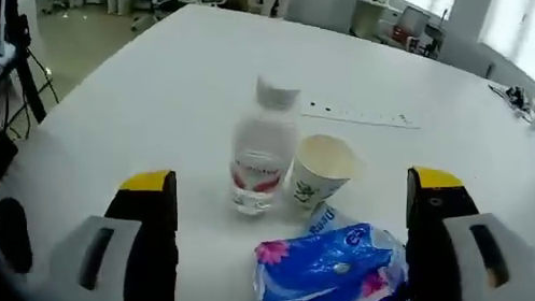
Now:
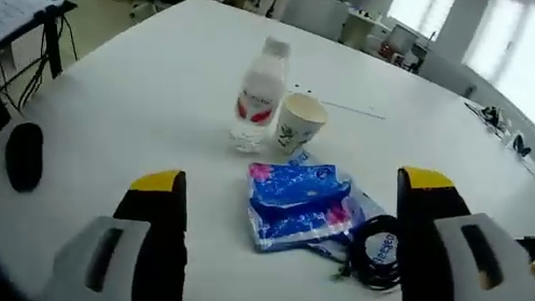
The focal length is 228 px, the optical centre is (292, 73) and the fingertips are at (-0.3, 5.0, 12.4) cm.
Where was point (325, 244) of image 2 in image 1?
out of view
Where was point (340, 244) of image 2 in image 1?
out of view
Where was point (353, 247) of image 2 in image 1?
out of view
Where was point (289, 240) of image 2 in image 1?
out of view
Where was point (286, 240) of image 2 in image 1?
out of view
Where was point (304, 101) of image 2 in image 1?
[324, 147]
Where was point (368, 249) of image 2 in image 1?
out of view
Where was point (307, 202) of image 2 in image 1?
[335, 287]
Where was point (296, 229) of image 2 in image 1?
out of view
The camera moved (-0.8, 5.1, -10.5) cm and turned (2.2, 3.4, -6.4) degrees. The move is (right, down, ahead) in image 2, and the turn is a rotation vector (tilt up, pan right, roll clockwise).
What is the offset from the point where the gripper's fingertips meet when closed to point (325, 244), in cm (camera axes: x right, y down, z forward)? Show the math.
In image 1: out of view, so can't triangulate
Depth by eye ≈ 21.4 cm
Right of the camera ≈ 4.0 cm
Down from the camera ≈ 20.6 cm
From the fingertips = (right, down, depth) - fingertips = (4.0, 20.6, 21.4) - (-0.3, 5.0, 12.4) = (4.3, 15.6, 9.0) cm
Would closing now pinch that exact spot? no
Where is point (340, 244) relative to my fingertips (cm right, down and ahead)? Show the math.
In image 1: out of view, so can't triangulate
Depth by eye ≈ 21.8 cm
Right of the camera ≈ 6.0 cm
Down from the camera ≈ 21.2 cm
From the fingertips = (right, down, depth) - fingertips = (6.0, 21.2, 21.8) - (-0.3, 5.0, 12.4) = (6.3, 16.2, 9.4) cm
Would closing now pinch that exact spot? no
